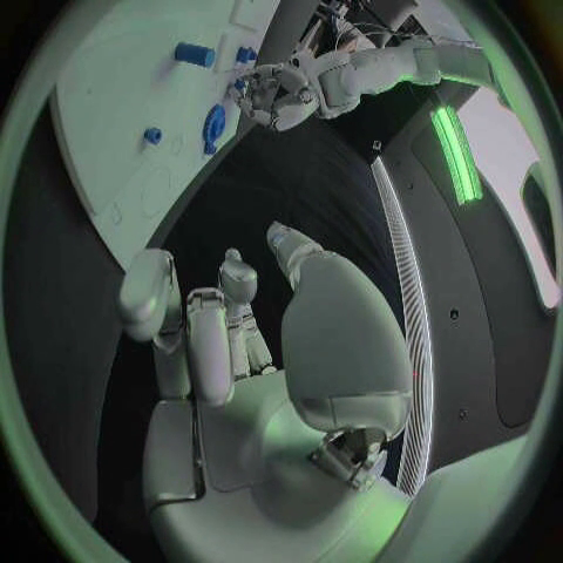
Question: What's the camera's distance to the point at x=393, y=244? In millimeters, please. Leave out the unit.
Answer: 1782

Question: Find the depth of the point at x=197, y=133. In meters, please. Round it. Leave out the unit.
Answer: 0.20

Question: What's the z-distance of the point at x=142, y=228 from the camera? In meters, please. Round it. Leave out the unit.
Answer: 0.17

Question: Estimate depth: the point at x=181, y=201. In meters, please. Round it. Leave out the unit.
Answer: 0.28

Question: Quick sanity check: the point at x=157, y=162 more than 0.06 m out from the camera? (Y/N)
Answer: Y

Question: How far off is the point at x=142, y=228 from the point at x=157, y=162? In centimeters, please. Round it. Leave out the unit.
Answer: 8

